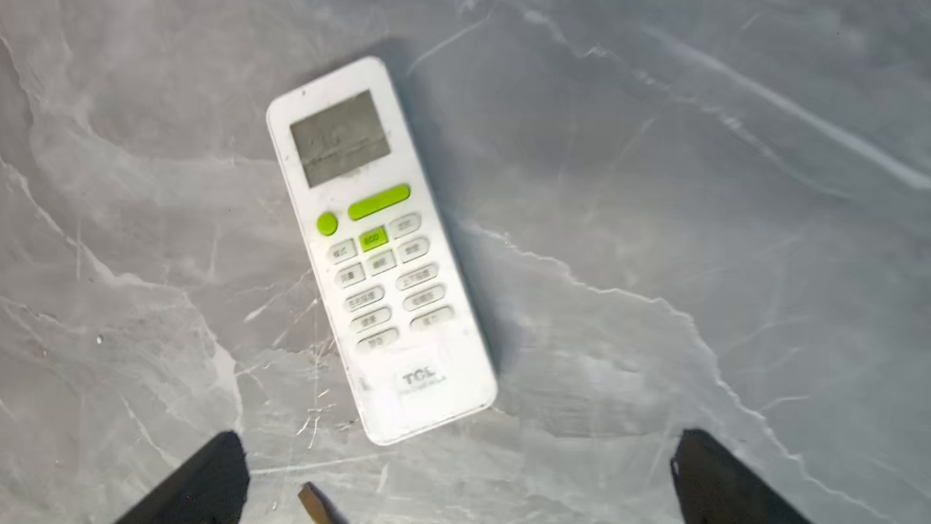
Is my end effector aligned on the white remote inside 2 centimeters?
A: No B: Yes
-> A
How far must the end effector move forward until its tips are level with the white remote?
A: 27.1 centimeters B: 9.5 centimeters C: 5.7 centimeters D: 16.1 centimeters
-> B
